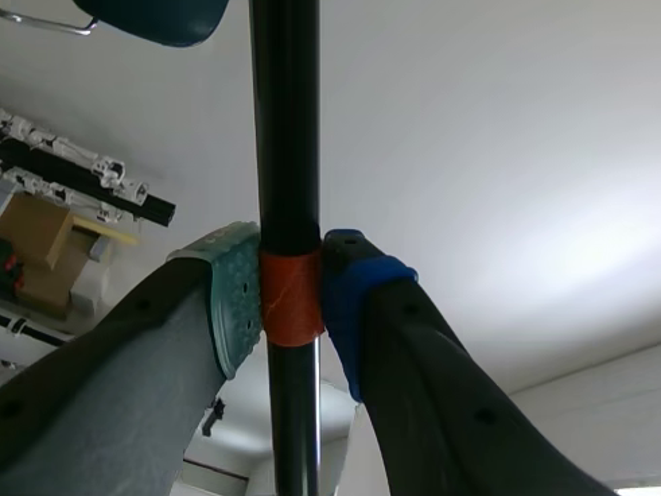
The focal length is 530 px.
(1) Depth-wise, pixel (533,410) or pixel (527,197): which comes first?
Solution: Pixel (527,197).
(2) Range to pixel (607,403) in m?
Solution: Around 1.92m.
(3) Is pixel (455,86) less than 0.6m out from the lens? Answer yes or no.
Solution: No.
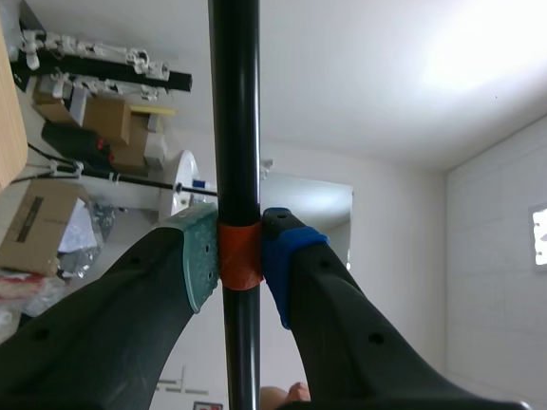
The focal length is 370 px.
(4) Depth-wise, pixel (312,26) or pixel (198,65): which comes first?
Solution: Pixel (312,26).
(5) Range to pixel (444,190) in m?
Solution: Around 2.59m.
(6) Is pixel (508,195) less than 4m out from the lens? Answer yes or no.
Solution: Yes.
